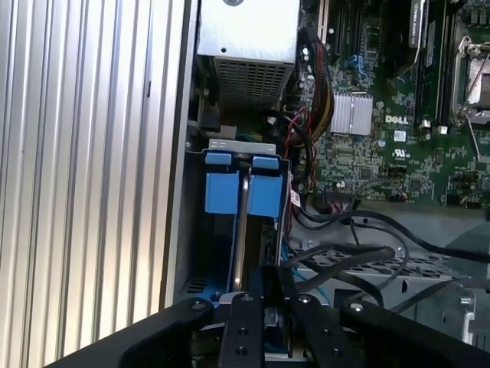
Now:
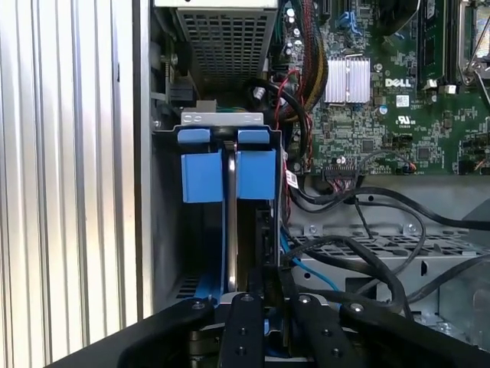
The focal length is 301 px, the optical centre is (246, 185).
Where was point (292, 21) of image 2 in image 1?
[306, 59]
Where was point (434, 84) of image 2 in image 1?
[428, 125]
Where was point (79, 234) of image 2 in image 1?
[100, 229]
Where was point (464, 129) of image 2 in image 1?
[453, 165]
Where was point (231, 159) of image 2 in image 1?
[245, 180]
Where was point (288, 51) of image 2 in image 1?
[301, 85]
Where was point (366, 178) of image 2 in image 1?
[362, 202]
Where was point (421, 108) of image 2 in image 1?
[416, 144]
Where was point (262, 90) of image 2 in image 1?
[276, 118]
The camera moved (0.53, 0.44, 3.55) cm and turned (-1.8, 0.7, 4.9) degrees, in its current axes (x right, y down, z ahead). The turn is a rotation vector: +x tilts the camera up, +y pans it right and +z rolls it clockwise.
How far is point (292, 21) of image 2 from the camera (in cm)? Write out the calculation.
Same point in image 1: (306, 59)
Lens distortion: small
Without the rotation = (306, 59) rotated by (1.8, -0.7, -4.9) degrees = (291, 43)
Disparity in y = 43 − 21 = 22 px
Pixels from centre = 43 − 185 = -142 px
Depth = (focal length × move down − pixels from centre × move ahead) / disparity = (301 × 0.44 − (-142) × 3.55) / 22 = (132.44 − (-504.1)) / 22 = 636.54 / 22 = 28.9 cm
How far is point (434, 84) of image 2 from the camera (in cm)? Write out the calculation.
Same point in image 1: (428, 125)
Lens distortion: small
Without the rotation = (428, 125) rotated by (1.8, -0.7, -4.9) degrees = (418, 100)
Disparity in x = 418 − 434 = -16 px
Pixels from centre = 418 − 246 = 172 px
Depth = (focal length × move right − pixels from centre × move ahead) / disparity = (301 × 0.53 − 172 × 3.55) / (-16) = (159.53 − 610.6) / (-16) = -451.07 / (-16) = 28.2 cm
